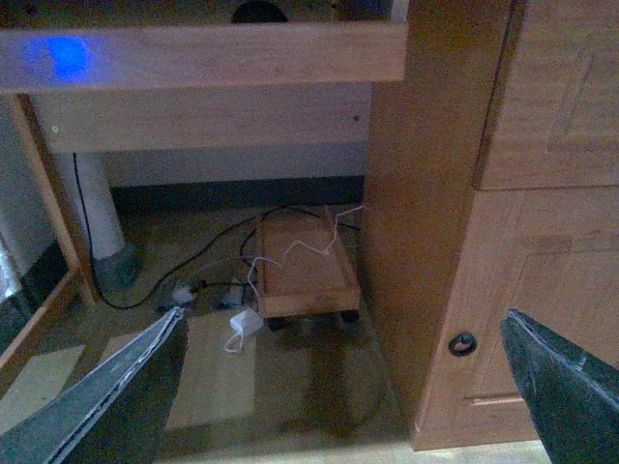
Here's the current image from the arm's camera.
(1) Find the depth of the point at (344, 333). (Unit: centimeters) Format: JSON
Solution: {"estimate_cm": 92.8}
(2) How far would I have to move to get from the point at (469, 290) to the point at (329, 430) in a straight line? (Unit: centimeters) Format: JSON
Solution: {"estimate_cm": 41.0}
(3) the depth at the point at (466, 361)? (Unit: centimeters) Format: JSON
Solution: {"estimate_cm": 57.5}
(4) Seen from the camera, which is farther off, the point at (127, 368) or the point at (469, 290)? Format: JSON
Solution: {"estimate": "point at (469, 290)"}
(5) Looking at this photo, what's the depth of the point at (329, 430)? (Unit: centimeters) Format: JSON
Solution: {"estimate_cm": 72.7}
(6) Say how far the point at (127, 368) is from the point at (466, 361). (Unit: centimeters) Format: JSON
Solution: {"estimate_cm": 59.1}
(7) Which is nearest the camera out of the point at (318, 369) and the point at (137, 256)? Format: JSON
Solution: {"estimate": "point at (318, 369)"}
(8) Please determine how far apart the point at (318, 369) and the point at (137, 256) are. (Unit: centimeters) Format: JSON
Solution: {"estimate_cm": 72.5}
